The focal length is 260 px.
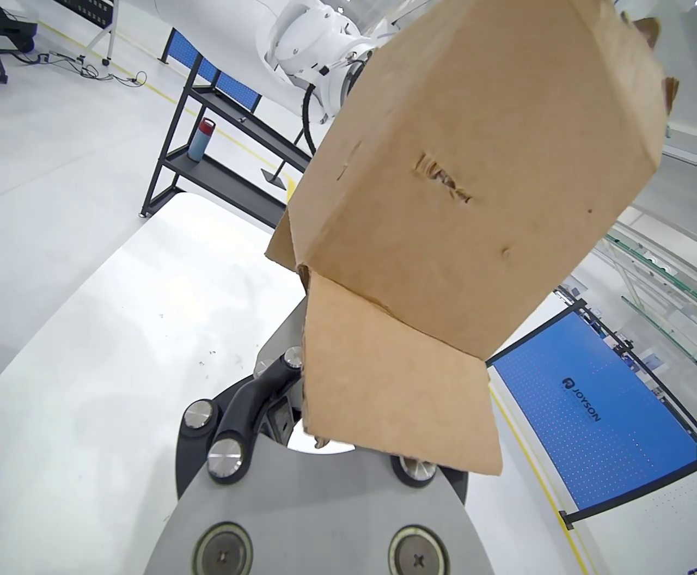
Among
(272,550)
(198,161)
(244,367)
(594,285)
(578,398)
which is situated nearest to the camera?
(272,550)

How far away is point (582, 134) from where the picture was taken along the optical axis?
6.1 cm

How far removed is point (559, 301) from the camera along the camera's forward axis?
2.376 m

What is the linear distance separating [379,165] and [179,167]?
1.521 metres

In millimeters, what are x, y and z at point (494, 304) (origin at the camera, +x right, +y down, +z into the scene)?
(50, 5, 79)

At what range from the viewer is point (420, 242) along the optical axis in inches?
2.74

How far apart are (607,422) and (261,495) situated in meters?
2.860

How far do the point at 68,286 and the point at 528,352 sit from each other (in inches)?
128.21

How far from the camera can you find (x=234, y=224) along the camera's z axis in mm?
553

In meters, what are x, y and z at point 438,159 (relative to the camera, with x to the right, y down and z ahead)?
(0.026, -0.031, 0.062)

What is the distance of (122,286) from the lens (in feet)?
1.038

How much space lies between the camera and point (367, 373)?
63 mm

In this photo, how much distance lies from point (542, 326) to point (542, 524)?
1556 mm

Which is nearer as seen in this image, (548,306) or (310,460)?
(310,460)

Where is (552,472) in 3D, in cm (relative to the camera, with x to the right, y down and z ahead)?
(179.4, 146.8, 197.6)

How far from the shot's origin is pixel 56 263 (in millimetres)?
967

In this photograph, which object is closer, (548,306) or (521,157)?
(521,157)

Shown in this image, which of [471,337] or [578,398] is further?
[578,398]

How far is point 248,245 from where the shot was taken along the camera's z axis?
0.532 m

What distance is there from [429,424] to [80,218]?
162.4cm

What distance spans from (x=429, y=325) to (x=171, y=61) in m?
4.703

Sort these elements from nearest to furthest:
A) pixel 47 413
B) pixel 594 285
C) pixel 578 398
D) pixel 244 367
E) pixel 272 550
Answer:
1. pixel 272 550
2. pixel 47 413
3. pixel 244 367
4. pixel 578 398
5. pixel 594 285

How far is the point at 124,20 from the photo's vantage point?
2822 mm
